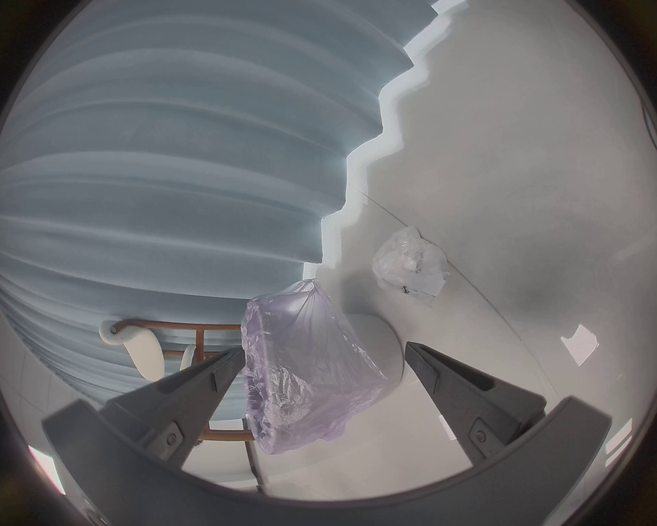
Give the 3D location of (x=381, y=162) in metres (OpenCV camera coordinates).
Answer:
(0.124, -0.233, 0.366)

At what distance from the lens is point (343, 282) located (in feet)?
1.528

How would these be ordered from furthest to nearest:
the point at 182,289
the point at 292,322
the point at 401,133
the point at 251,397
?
the point at 182,289, the point at 401,133, the point at 251,397, the point at 292,322

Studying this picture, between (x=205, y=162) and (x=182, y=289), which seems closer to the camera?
(x=205, y=162)

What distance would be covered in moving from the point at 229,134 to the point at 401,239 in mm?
401

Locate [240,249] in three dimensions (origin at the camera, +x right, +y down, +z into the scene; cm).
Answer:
(-22.3, -3.7, 42.1)

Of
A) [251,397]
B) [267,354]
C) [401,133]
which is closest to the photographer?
[267,354]

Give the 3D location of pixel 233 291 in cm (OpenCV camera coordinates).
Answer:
(-30.6, 9.2, 52.8)

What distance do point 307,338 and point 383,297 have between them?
0.694 feet

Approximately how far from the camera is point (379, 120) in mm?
328

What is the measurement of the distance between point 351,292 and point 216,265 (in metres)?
0.424

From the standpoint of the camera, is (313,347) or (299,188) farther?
(299,188)

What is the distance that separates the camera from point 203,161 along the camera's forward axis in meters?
0.271

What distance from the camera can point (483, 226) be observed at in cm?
18.5

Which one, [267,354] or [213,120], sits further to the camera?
[213,120]

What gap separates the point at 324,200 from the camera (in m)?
0.434

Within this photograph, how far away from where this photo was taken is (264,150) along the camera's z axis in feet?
1.071

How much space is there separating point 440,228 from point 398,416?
1.129 feet

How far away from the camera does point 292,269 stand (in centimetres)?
62.8

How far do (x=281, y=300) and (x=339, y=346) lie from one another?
0.096 m

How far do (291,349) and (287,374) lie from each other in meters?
0.025

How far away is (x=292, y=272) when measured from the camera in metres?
0.630

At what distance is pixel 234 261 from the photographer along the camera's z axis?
1.741 feet
